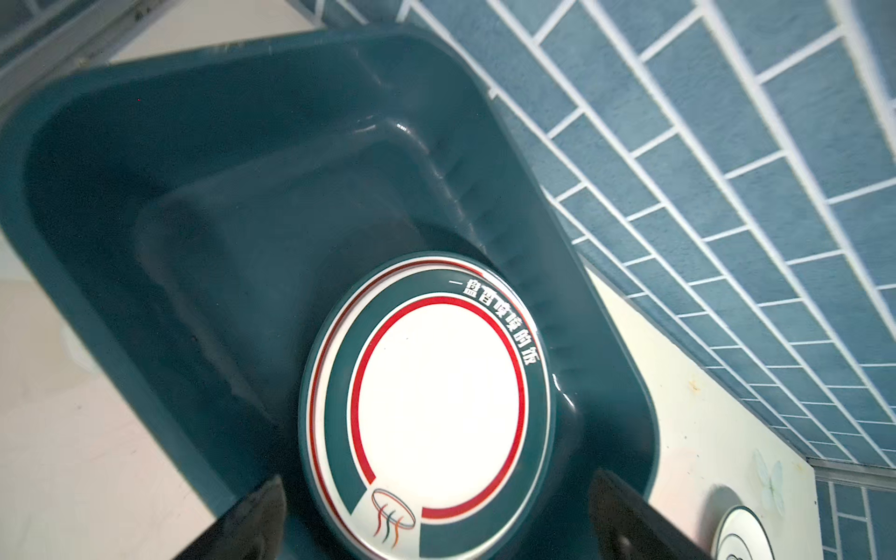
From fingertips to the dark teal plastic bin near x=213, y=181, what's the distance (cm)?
About 20.3 centimetres.
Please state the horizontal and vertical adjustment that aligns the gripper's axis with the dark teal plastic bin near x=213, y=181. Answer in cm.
13.1 centimetres to the left, 6.6 centimetres up.
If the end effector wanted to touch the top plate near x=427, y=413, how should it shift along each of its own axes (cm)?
0.4 centimetres to the left, 7.7 centimetres down, 10.8 centimetres forward.
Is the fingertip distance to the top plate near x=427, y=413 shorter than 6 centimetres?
Nope.
